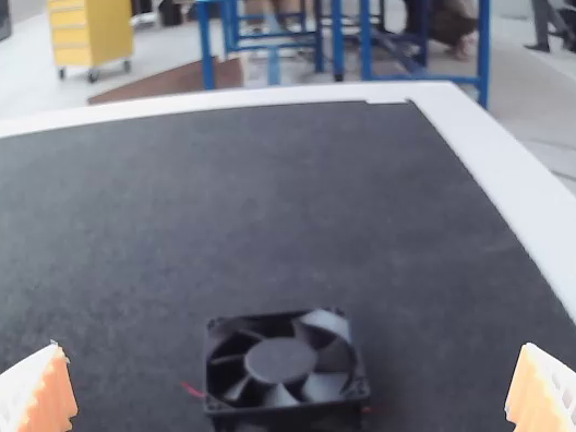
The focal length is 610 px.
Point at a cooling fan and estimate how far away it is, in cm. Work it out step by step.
Pixel: (287, 382)
Endpoints: (205, 385), (364, 370)
Size in pixels = √((364 - 205)² + (385 - 370)²) = 160 px
True size ≈ 9.2 cm
Distance from the camera = focal length · true size / size in pixels = 610 · 9.2 / 160 = 35.1 cm
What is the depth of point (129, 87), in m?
2.813
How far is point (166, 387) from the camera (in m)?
0.386
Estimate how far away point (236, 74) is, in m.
3.201
